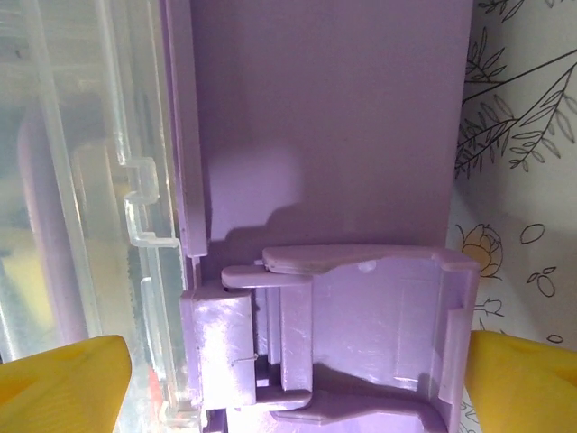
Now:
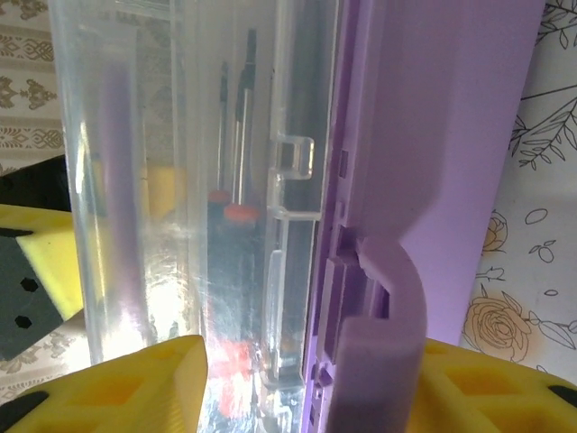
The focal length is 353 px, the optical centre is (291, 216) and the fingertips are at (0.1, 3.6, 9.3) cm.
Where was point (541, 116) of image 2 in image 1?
[530, 101]
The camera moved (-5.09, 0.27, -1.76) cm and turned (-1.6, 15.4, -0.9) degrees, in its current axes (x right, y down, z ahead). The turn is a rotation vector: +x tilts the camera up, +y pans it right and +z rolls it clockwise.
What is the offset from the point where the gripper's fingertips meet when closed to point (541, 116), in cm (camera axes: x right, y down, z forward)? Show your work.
In image 1: (530, 101)
Lens distortion: small
Without the rotation = (530, 101) rotated by (1.6, -15.4, 0.9) degrees = (413, 108)
Parallax in x = 413 - 541 = -128 px
Pixels from centre = 413 - 291 = 122 px
Depth = (focal length * move right - pixels from centre * move ahead) / parallax = (353 * (-5.09) - 122 * (-1.76)) / (-128) = (-1796.77 - (-214.72)) / (-128) = -1582.05 / (-128) = 12.4 cm
Right of the camera = (x - centre x) * depth / focal length = (541 - 291) * 12.4 / 353 = 8.8 cm
Down from the camera = (y - centre y) * depth / focal length = (116 - 216) * 12.4 / 353 = -3.5 cm
From the fingertips = (right, down, depth) - fingertips = (8.8, -3.5, 12.4) - (0.1, 3.6, 9.3) = (8.7, -7.1, 3.1) cm
Between the fingers? no
